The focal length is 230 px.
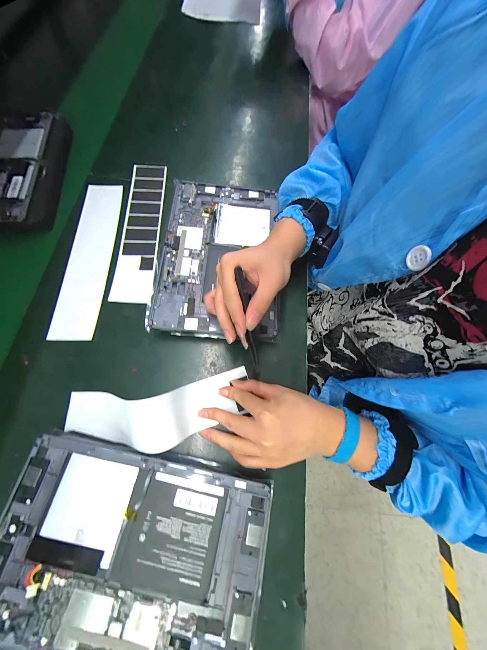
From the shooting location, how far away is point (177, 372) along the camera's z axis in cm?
30.4

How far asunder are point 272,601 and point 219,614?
0.186ft

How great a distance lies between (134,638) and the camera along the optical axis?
201 millimetres

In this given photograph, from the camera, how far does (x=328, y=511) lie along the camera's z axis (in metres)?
0.889

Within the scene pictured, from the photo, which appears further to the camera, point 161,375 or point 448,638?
point 448,638

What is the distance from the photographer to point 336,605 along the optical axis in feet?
2.506

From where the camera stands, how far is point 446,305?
0.574 ft

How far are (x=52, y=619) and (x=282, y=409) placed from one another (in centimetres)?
27.4

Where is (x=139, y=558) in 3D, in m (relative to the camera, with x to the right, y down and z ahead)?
(-0.099, 0.223, 0.219)

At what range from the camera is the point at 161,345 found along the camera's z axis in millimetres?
315

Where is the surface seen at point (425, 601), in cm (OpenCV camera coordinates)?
(63.2, 95.8, 79.6)

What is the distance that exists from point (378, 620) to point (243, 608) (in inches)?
40.64

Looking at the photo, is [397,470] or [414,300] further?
[397,470]

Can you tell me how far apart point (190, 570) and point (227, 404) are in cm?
15.5

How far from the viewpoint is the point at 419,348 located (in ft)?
0.657

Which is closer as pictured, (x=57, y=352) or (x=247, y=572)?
(x=247, y=572)

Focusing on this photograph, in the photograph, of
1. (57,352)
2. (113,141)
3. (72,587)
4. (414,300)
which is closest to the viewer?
(414,300)

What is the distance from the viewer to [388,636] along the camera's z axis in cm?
76.5

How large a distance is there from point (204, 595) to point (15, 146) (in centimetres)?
67.8

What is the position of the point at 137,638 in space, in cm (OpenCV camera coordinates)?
(-9.3, 27.4, 20.1)

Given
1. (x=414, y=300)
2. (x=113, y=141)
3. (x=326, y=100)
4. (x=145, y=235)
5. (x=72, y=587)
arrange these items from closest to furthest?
(x=414, y=300), (x=72, y=587), (x=145, y=235), (x=113, y=141), (x=326, y=100)

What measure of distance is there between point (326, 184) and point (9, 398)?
47.3 cm

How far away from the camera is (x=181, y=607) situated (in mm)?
211
